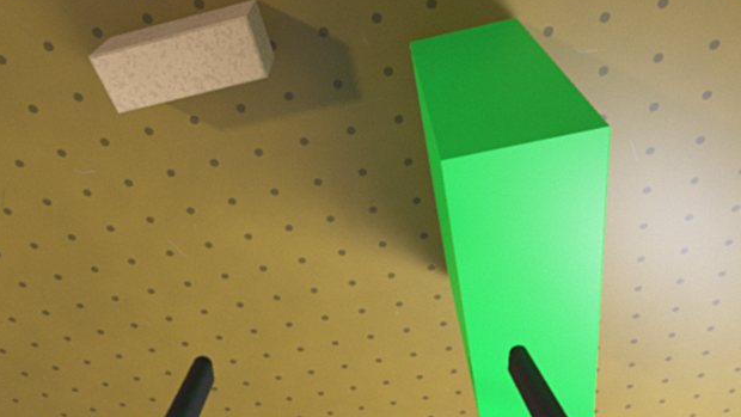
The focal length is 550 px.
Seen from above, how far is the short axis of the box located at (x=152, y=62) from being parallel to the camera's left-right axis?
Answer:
80°
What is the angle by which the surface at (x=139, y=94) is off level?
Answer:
0°
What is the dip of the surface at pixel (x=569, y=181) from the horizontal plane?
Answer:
0°
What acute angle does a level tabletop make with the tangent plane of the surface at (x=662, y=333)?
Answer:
0°
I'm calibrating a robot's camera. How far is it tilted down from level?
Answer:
57°
